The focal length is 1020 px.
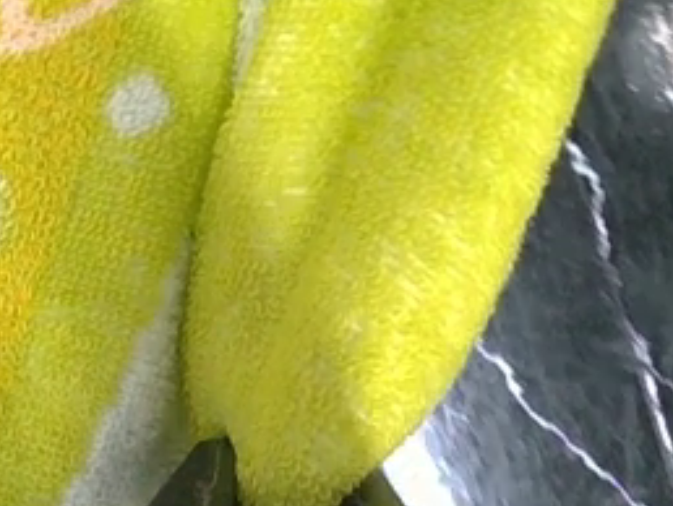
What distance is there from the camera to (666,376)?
16.9cm

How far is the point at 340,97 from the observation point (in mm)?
134

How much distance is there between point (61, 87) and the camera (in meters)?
0.14

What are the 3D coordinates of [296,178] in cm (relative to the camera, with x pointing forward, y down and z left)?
(13.3, -0.9, 0.5)

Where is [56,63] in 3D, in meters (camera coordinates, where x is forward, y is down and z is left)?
(0.137, -0.025, 0.037)

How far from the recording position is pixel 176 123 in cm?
14.0

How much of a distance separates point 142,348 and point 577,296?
0.232 feet

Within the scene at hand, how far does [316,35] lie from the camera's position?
135 mm

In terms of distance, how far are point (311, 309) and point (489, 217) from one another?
25 mm

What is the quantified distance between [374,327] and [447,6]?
4.2 cm

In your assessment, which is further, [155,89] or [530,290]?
[530,290]

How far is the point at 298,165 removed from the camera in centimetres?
13.3

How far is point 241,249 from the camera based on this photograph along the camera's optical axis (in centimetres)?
13.4

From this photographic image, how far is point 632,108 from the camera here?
0.17 metres

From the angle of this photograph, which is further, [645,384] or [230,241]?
[645,384]

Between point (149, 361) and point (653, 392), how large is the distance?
0.08 meters

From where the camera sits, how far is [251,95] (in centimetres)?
13.7

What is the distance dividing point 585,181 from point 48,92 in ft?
0.27

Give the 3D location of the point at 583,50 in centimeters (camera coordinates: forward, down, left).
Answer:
(13.4, -2.6, -3.1)

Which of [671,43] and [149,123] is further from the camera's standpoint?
[671,43]
